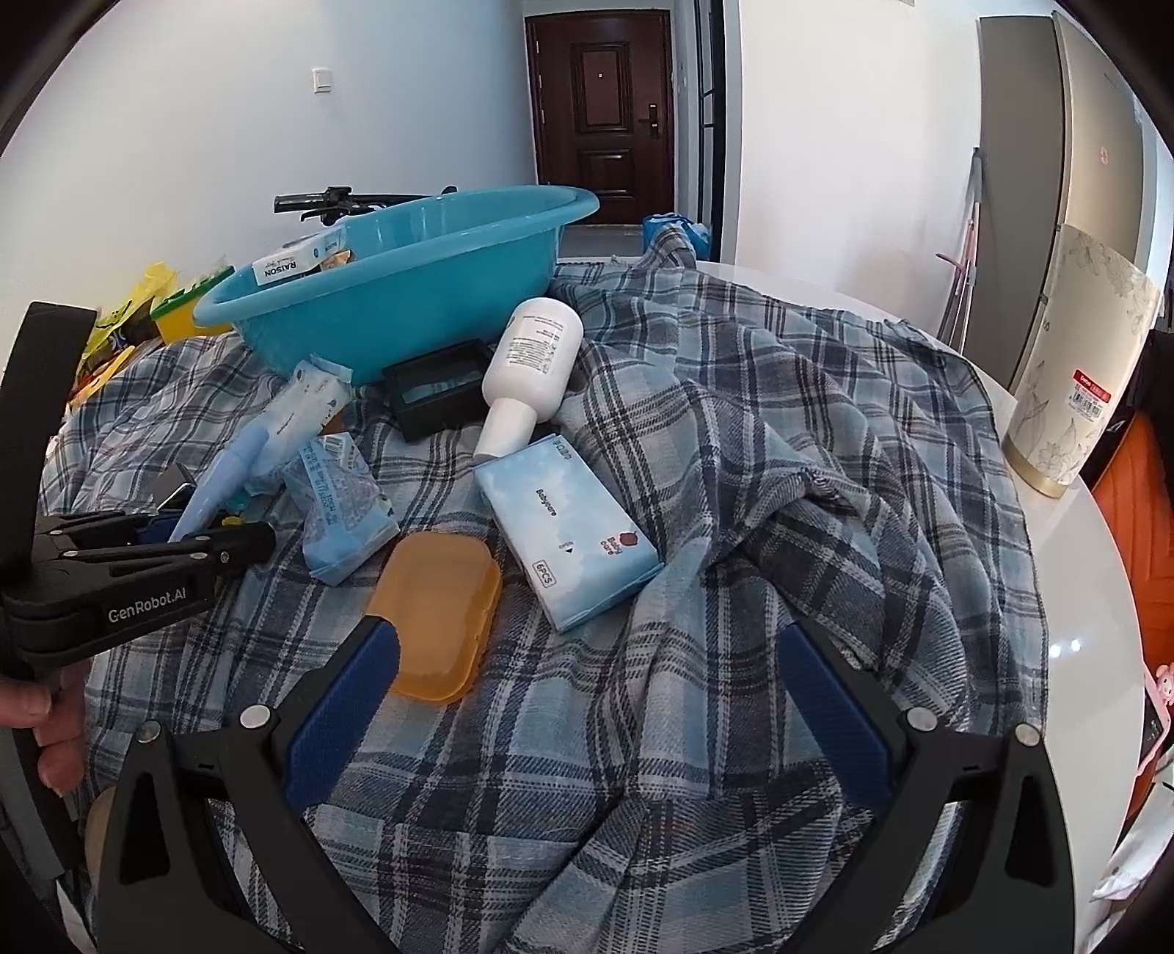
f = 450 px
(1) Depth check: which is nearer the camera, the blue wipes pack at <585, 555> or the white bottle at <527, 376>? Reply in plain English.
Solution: Weighing the blue wipes pack at <585, 555> against the white bottle at <527, 376> for camera distance, the nearer is the blue wipes pack.
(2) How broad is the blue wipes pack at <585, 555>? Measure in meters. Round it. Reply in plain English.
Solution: The width of the blue wipes pack at <585, 555> is 0.04 m.
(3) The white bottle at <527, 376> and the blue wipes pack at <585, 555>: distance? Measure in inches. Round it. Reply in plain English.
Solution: Straight-line distance, the white bottle at <527, 376> to the blue wipes pack at <585, 555>: 4 in.
